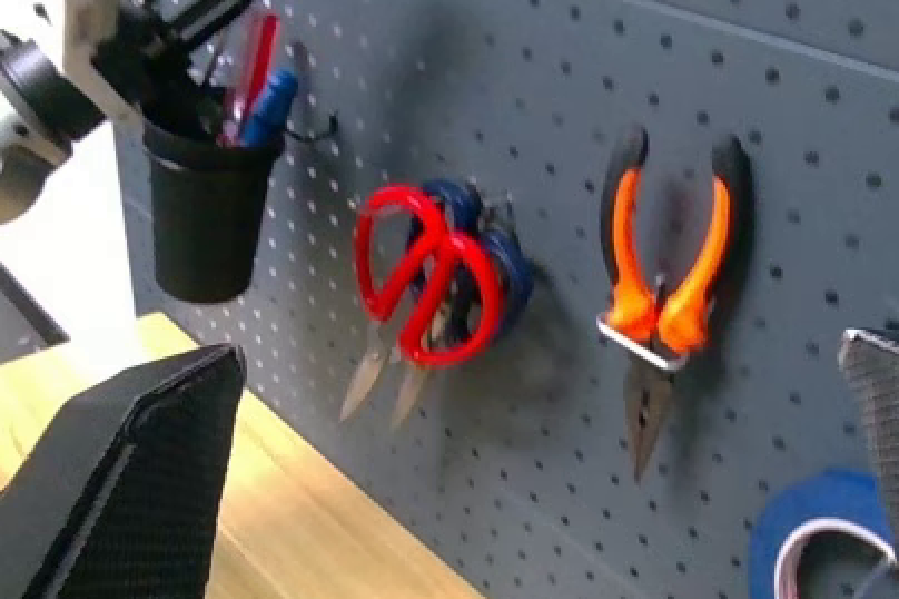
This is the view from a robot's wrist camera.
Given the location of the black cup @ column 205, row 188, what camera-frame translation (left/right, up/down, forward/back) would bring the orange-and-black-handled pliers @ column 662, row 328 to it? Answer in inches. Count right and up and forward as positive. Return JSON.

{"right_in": -8.9, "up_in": 2.9, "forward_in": 4.5}

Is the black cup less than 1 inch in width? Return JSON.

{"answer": false}

